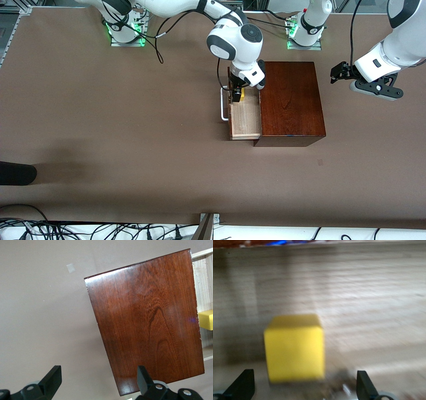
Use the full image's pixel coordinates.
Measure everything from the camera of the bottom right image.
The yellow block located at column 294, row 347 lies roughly 3cm from the fingertips.
